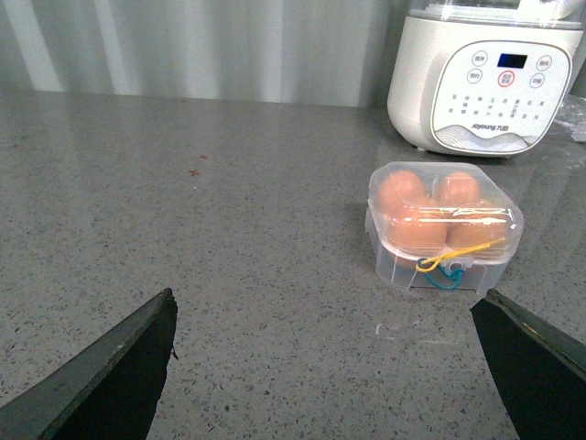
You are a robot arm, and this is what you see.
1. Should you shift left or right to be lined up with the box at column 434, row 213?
right
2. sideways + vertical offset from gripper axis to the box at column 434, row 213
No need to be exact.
right by 9 cm; down by 5 cm
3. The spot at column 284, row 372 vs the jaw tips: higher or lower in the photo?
lower
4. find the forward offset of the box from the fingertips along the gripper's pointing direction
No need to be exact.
approximately 15 cm
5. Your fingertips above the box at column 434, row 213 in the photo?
no
